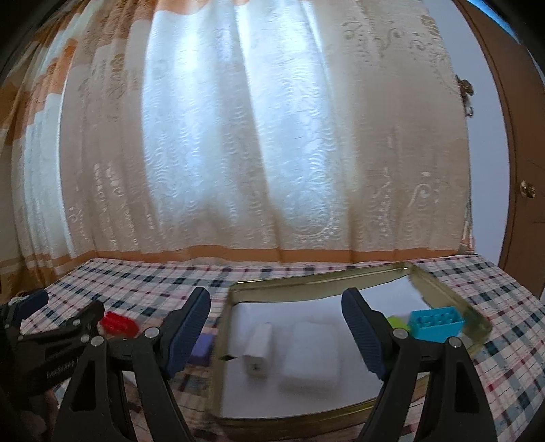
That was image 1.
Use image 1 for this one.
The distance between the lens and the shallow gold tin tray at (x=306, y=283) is 290 mm.
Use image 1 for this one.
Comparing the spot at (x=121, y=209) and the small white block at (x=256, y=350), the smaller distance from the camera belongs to the small white block at (x=256, y=350).
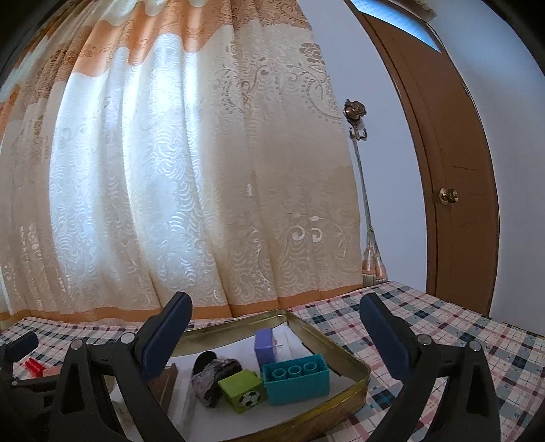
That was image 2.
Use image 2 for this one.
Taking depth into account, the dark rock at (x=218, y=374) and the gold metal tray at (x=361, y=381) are 153 mm apart.
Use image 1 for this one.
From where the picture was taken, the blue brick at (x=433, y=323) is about 160 mm away.
